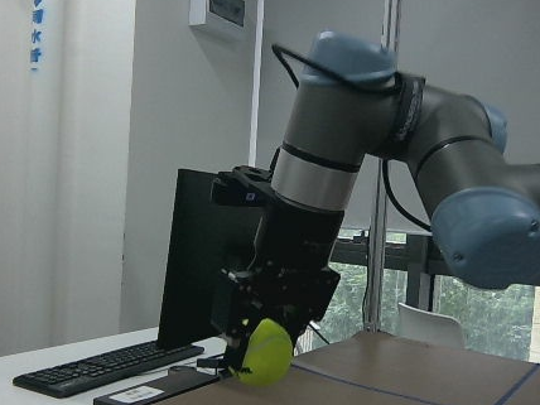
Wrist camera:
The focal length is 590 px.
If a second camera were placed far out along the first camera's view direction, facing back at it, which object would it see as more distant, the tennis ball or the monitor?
the tennis ball

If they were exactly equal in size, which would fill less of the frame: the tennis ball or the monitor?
the monitor

